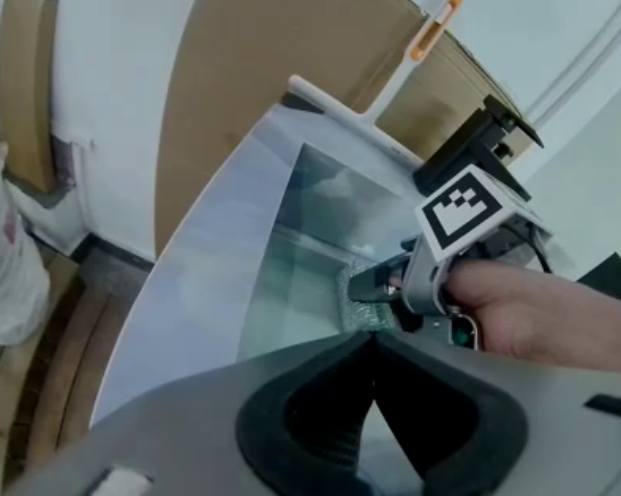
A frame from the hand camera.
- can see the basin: yes
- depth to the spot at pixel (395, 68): 0.272 metres
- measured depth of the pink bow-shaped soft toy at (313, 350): pink bow-shaped soft toy not visible
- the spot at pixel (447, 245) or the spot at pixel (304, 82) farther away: the spot at pixel (304, 82)
